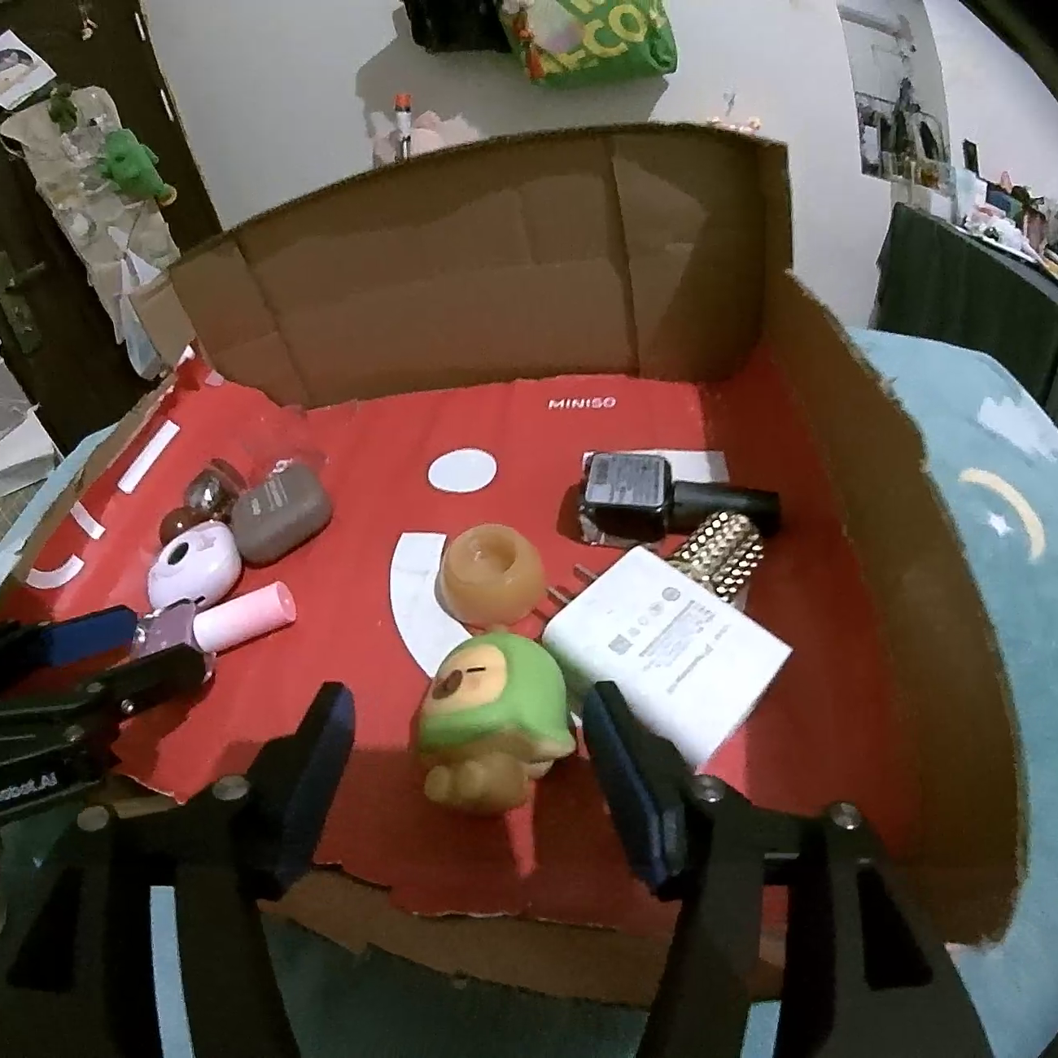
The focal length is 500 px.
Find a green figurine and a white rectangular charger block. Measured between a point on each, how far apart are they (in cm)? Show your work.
Green figurine: at (494, 710), depth ≈ 11.1 cm
White rectangular charger block: at (692, 666), depth ≈ 11.6 cm
Offset in the image plane ≈ 5.2 cm
Depth offset = 11.6 - 11.1 = 0.5 cm
Straight-line distance = √(offset in the image plane² + depth offset²) = √(5.2² + 0.5²) = 5.2 cm
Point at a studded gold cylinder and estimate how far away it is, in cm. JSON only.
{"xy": [719, 556], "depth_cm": 14.0}
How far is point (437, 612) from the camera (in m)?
0.178
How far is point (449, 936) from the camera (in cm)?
8.5
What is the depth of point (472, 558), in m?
0.169
